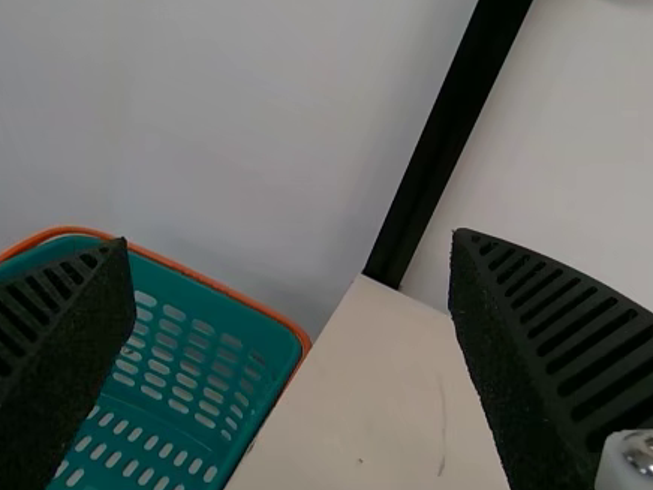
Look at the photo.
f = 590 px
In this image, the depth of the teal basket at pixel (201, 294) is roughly 58cm.
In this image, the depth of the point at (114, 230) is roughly 73cm.
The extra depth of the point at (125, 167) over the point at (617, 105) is 17cm.
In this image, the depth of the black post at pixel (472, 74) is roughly 49cm.
